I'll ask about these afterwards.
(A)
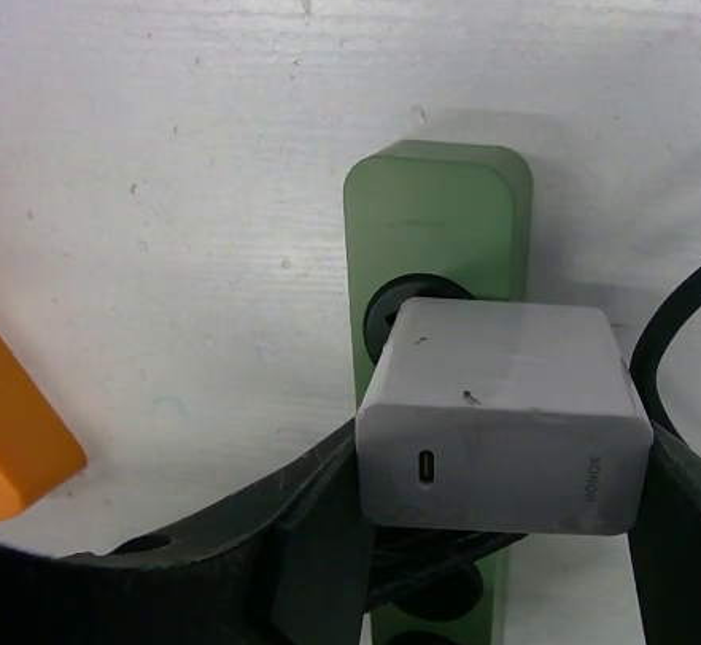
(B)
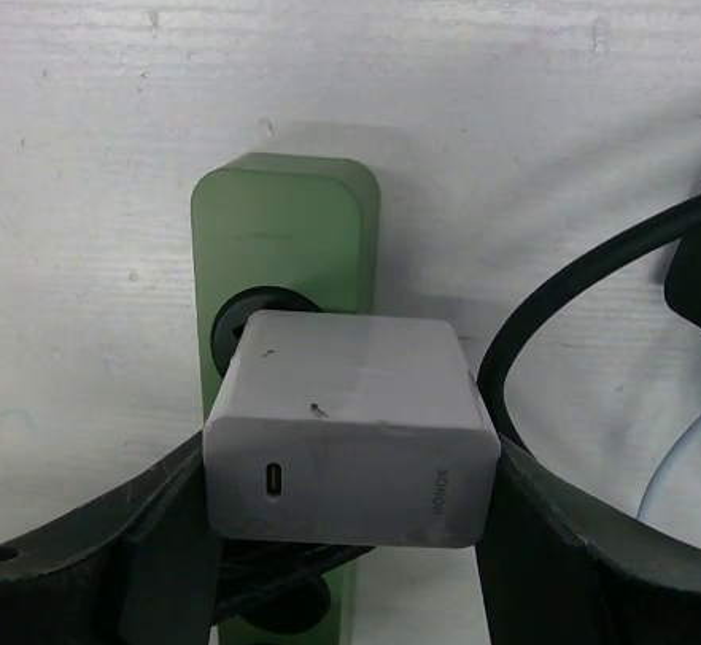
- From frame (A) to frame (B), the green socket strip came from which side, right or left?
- right
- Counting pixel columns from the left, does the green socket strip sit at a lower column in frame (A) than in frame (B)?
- no
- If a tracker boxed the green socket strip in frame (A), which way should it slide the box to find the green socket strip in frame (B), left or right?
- left
